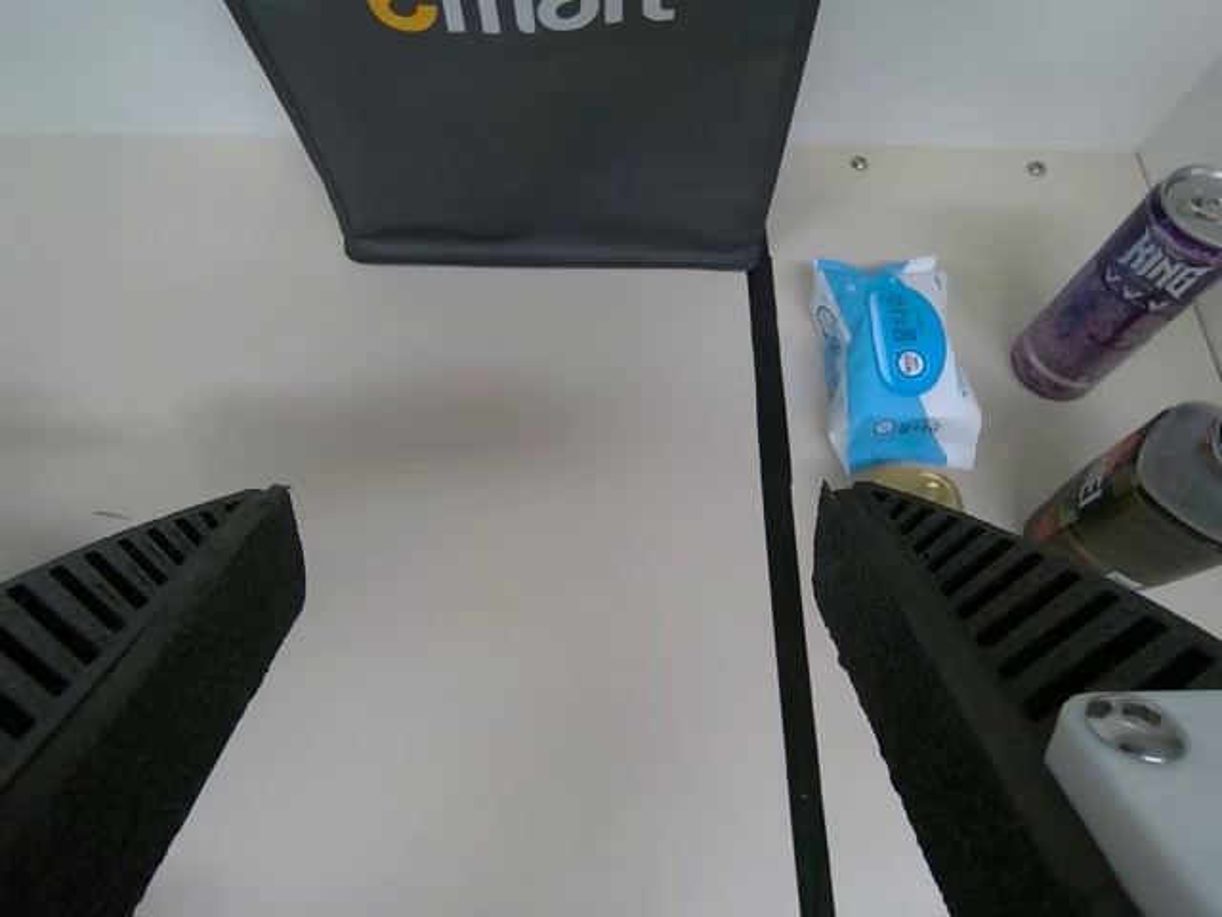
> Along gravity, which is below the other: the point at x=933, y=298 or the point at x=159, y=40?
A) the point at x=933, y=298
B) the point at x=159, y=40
A)
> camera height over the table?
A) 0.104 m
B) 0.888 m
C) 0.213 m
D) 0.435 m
D)
